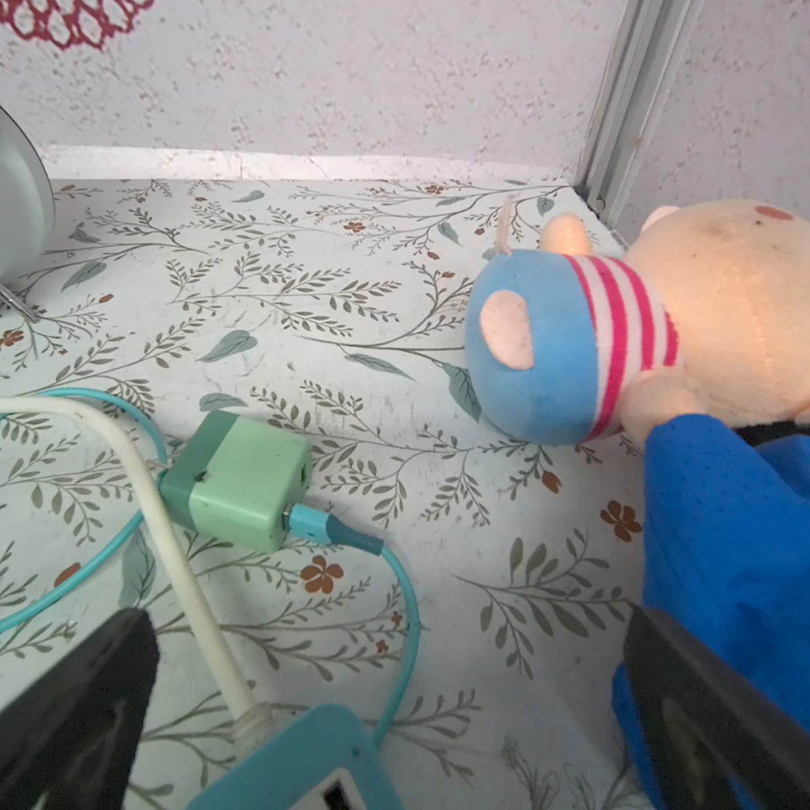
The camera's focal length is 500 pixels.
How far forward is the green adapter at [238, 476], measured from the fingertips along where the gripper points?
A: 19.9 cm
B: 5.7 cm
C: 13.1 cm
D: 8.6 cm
D
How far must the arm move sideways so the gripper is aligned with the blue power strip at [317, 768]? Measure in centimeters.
left: 1.9 cm
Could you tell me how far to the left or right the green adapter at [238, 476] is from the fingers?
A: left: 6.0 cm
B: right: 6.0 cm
A
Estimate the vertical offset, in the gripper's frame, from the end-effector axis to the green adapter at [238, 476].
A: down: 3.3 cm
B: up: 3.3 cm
A
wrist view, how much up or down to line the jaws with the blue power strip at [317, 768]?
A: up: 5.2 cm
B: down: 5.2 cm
B
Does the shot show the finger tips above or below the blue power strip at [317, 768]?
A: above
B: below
A
